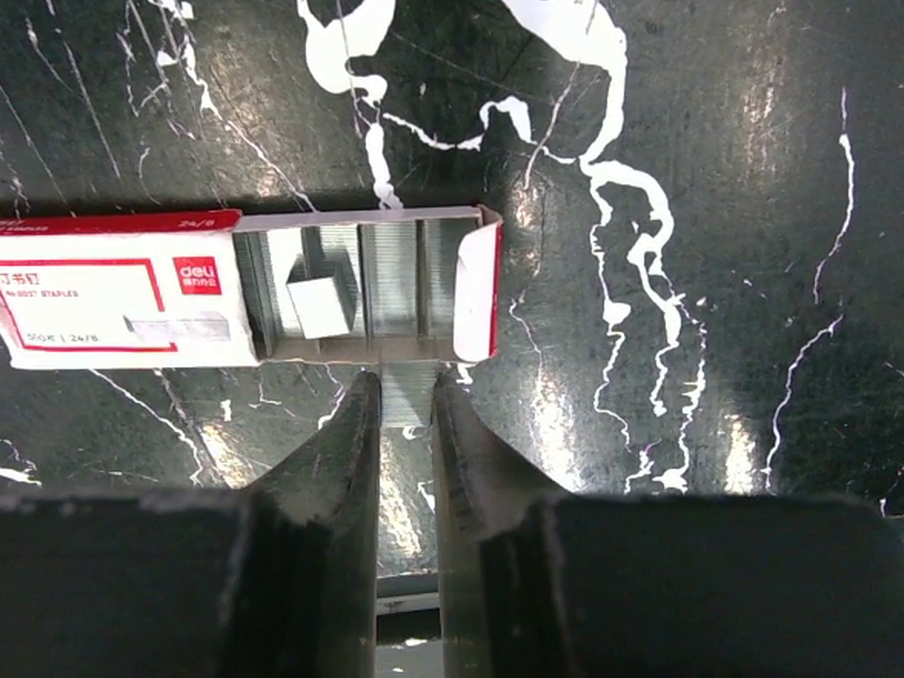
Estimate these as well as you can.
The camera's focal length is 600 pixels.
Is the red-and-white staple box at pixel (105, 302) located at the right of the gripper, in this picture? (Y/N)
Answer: N.
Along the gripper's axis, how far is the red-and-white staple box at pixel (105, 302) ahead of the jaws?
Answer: 1.5cm ahead.
